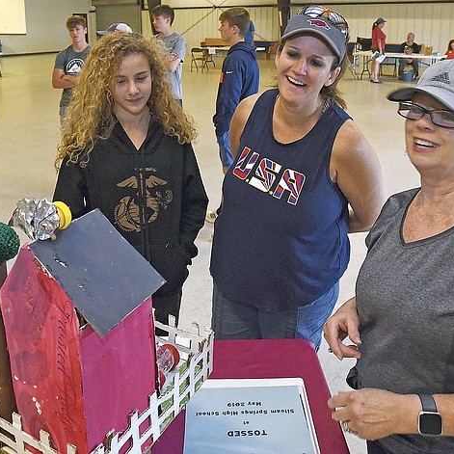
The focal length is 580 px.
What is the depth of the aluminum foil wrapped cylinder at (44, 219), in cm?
70.7
